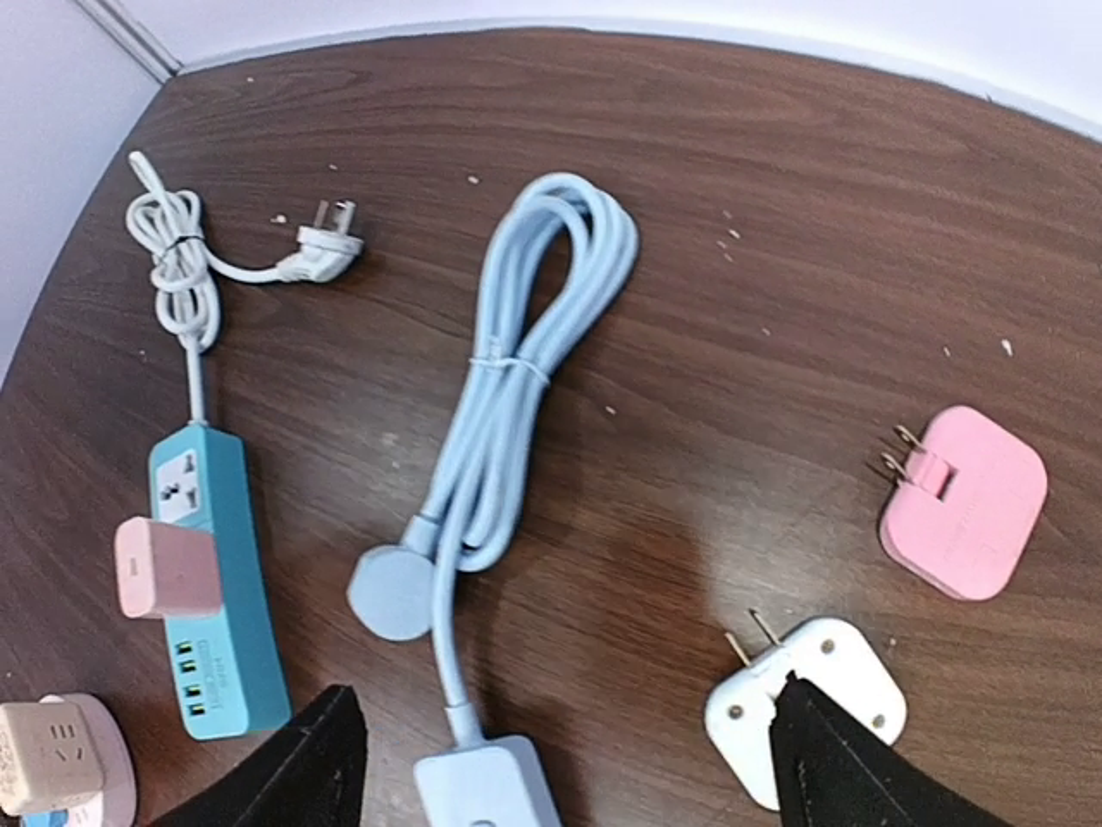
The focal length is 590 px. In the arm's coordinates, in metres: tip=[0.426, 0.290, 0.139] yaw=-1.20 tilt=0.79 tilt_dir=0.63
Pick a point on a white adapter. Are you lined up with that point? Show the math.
White adapter: pixel (842, 665)
Where the gripper would land if lowered straight down: (655, 660)
Error right in the image ≈ 0.069 m
Error up in the image ≈ -0.007 m
Image right, in the arm's axes = (cos(yaw), sin(yaw)) = (cos(-1.20), sin(-1.20)) = (0.362, -0.932)
Image up, in the arm's axes = (-sin(yaw), cos(yaw)) = (0.932, 0.362)
Move = error right · image right + error up · image up = 0.069 · (0.362, -0.932) + (-0.007) · (0.932, 0.362) = (0.018, -0.067) m
Target = tip + move = (0.426, 0.290) + (0.018, -0.067) = (0.444, 0.223) m
Length of the move = √(0.018² + (-0.067)²) = 0.069 m
Lined up (within 0.02 m)? 0.069 ≥ 0.02, so no
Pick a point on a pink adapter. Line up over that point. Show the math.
Pink adapter: pixel (965, 500)
Where the gripper would land if lowered straight down: (655, 660)
Error right in the image ≈ 0.124 m
Error up in the image ≈ 0.047 m
Image right, in the arm's axes = (cos(yaw), sin(yaw)) = (cos(-1.20), sin(-1.20)) = (0.362, -0.932)
Image up, in the arm's axes = (-sin(yaw), cos(yaw)) = (0.932, 0.362)
Move = error right · image right + error up · image up = 0.124 · (0.362, -0.932) + 0.047 · (0.932, 0.362) = (0.089, -0.099) m
Target = tip + move = (0.426, 0.290) + (0.089, -0.099) = (0.515, 0.191) m
Length of the move = √(0.089² + (-0.099)²) = 0.133 m
Lined up to begin with (within 0.02 m)? 0.133 ≥ 0.02, so no
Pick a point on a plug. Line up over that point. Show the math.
Plug: pixel (167, 567)
Where the gripper would land if lowered straight down: (655, 660)
Error right in the image ≈ -0.191 m
Error up in the image ≈ 0.029 m
Image right, in the arm's axes = (cos(yaw), sin(yaw)) = (cos(-1.20), sin(-1.20)) = (0.362, -0.932)
Image up, in the arm's axes = (-sin(yaw), cos(yaw)) = (0.932, 0.362)
Move = error right · image right + error up · image up = -0.191 · (0.362, -0.932) + 0.029 · (0.932, 0.362) = (-0.042, 0.189) m
Target = tip + move = (0.426, 0.290) + (-0.042, 0.189) = (0.384, 0.479) m
Length of the move = √((-0.042)² + 0.189²) = 0.194 m
Lined up to begin with (within 0.02 m)? 0.194 ≥ 0.02, so no
